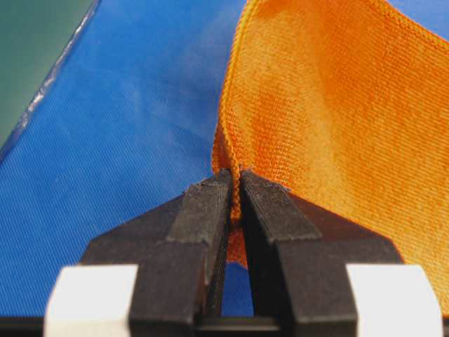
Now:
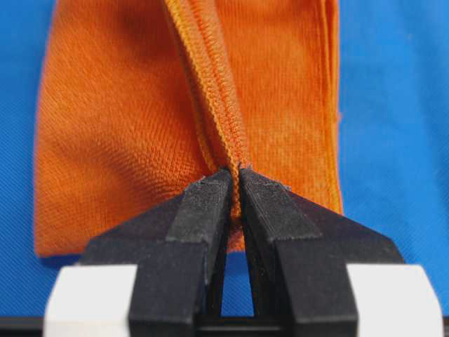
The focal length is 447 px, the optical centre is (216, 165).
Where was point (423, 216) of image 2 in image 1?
out of view
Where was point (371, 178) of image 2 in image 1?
out of view
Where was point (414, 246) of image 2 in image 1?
out of view
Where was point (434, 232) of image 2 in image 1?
out of view
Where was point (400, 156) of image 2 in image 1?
out of view
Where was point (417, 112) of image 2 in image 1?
out of view
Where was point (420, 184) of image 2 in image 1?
out of view
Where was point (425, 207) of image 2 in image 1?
out of view
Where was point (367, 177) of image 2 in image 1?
out of view
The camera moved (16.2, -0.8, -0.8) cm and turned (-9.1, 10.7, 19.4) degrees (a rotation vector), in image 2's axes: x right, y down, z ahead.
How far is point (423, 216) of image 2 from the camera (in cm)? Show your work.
Match in image 1: out of view, so can't triangulate
Depth ≈ 21.3 cm
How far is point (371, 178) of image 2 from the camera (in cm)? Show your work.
Match in image 1: out of view, so can't triangulate
Depth ≈ 22.0 cm
